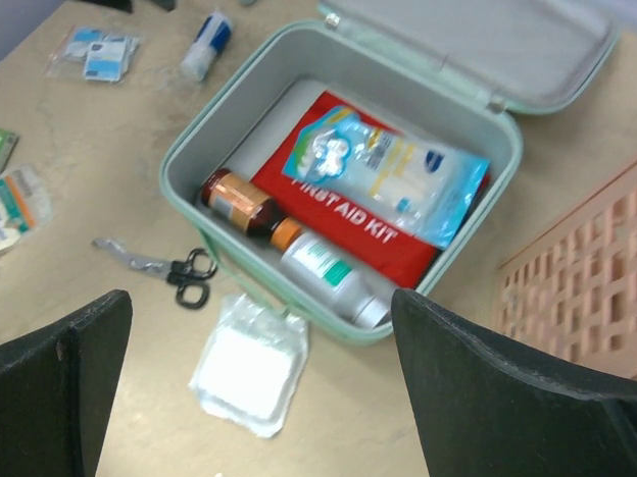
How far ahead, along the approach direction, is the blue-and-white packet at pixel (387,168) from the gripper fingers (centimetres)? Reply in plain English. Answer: Looking down the gripper's axis, the fingertips are behind the blue-and-white packet at pixel (387,168) by 23.5 cm.
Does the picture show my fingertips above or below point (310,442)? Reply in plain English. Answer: In the picture, the fingertips are above point (310,442).
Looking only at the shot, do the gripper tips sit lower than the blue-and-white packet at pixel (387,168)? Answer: Yes.
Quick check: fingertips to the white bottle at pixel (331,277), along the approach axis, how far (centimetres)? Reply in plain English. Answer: The remaining forward travel before the fingers are even with the white bottle at pixel (331,277) is 13.7 cm.
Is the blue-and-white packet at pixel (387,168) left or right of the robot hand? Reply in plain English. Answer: In the photo, the blue-and-white packet at pixel (387,168) is found to the right of the gripper.
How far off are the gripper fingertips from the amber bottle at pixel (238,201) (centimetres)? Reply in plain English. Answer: Distance from the fingertips to the amber bottle at pixel (238,201): 27.2 cm.
